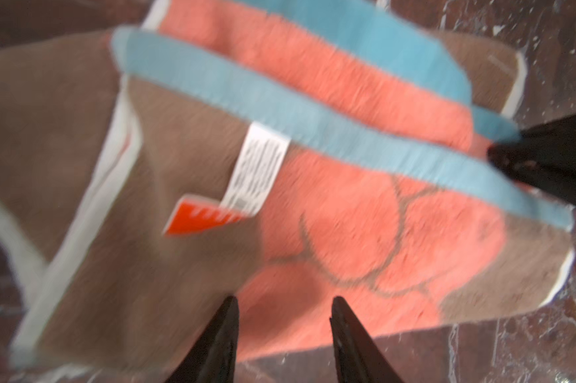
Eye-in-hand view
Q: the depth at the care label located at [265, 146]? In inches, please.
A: 3.3 inches from the camera.
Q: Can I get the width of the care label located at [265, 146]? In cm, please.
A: roughly 1.6 centimetres
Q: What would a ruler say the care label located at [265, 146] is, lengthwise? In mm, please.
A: 33 millimetres, roughly.
